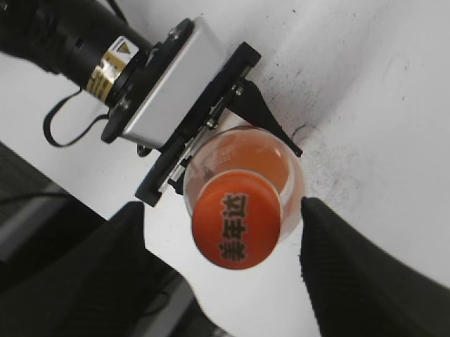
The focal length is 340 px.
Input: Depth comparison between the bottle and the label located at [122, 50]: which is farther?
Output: Probably the label.
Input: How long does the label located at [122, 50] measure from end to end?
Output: 4.4cm or so.
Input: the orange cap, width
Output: The orange cap: about 2.8cm.
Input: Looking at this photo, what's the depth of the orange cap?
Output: 10.7cm, roughly.
